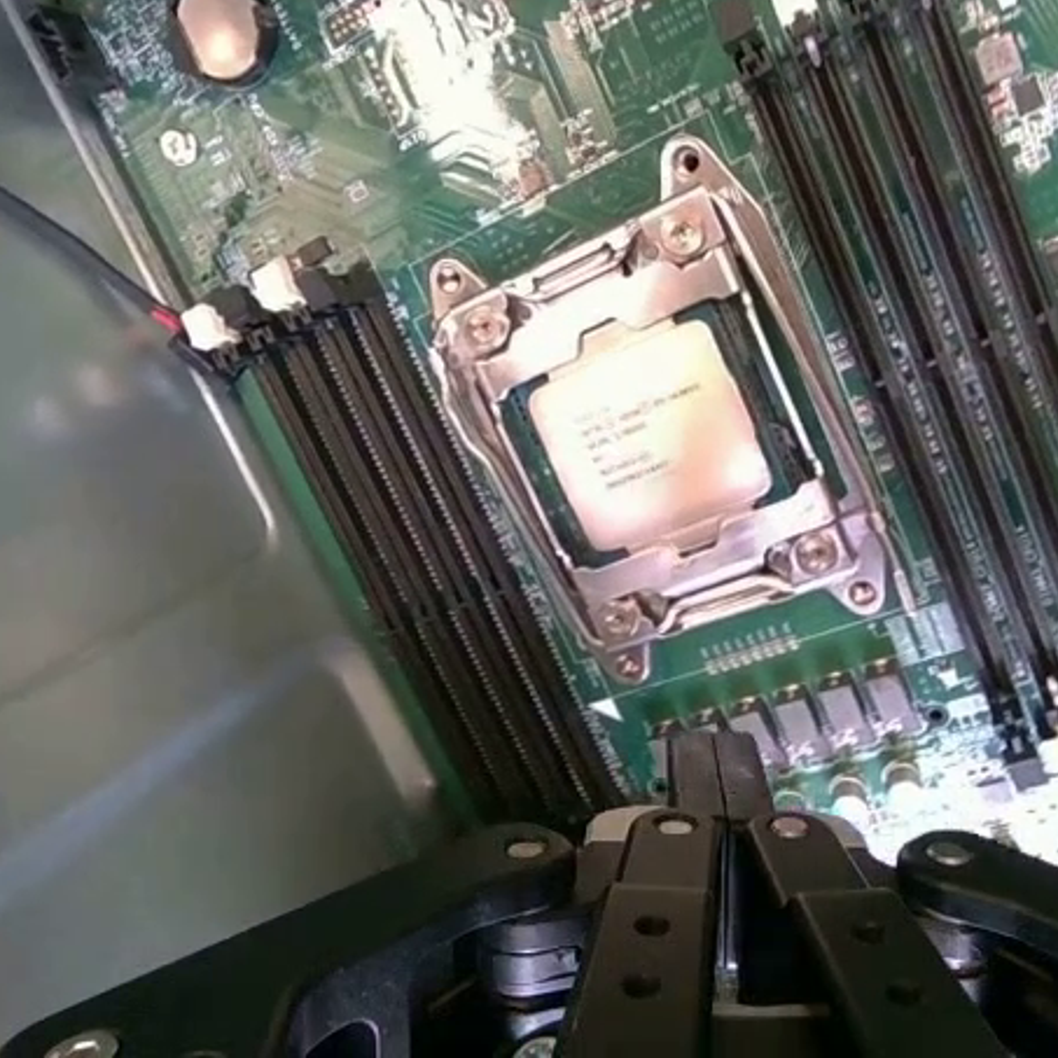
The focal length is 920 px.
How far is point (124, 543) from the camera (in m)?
0.181
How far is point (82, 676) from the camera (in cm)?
16.4
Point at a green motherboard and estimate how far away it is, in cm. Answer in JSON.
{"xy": [472, 101], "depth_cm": 18.8}
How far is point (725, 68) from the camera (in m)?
0.175
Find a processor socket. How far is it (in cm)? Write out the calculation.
Pixel: (645, 402)
Endpoints: (510, 508), (821, 353)
Size in pixels = √((821 − 510)² + (508 − 353)²) = 347 px
Actual size ≈ 7.6 cm
Depth = focal length × actual size / size in pixels = 920 × 7.6 / 347 = 20.1 cm
